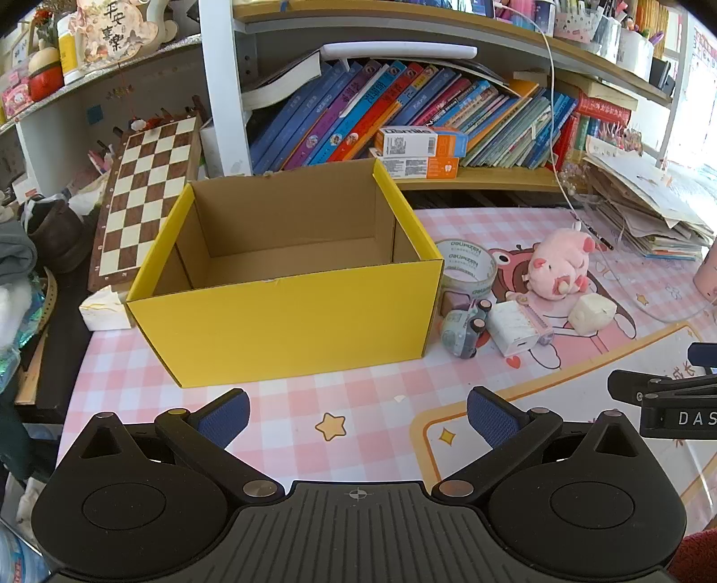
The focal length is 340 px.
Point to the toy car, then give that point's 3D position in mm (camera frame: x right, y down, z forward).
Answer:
[464, 330], at (95, 18, 292)

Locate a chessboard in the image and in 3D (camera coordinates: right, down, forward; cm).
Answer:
(144, 193), at (-29.7, -16.0, 37.0)

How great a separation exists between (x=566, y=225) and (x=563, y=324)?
10.87 inches

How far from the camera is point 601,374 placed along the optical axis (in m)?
0.296

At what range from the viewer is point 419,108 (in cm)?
48.2

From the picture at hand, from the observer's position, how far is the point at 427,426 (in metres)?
0.267

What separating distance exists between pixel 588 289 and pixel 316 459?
0.414 meters

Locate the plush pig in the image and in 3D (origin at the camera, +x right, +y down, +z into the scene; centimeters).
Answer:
(560,265), at (24.0, -5.3, 34.5)

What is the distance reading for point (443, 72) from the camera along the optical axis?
1.448ft

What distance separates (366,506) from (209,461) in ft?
0.129

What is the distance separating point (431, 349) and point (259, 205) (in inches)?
10.54

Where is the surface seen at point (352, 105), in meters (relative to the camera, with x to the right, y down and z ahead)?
(-0.012, -0.323, 0.460)

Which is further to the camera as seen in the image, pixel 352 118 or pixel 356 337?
pixel 352 118

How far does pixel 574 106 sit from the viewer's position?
0.484m

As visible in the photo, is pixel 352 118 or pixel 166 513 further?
pixel 352 118

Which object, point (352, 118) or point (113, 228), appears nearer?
point (113, 228)

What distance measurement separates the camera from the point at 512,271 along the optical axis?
414mm

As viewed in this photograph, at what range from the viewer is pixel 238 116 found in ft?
1.191

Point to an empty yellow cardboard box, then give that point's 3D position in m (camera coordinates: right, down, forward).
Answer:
[291, 323], at (-0.051, 0.010, 0.251)

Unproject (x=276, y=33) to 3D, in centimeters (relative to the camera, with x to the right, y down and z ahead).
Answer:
(-16.6, -54.9, 48.2)

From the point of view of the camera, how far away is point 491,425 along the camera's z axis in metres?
0.112
